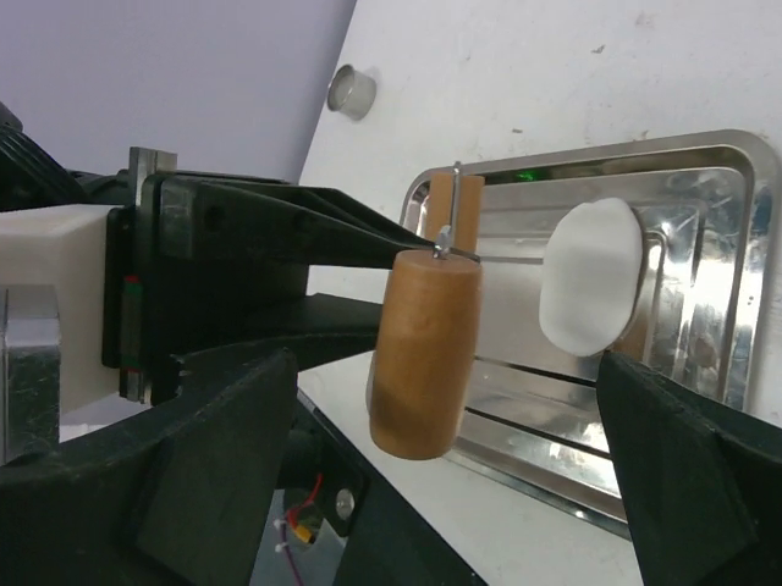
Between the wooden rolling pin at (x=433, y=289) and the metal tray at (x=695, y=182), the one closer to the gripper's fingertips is the wooden rolling pin.
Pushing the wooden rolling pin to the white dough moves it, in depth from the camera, farther
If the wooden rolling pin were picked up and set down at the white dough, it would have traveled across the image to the right.
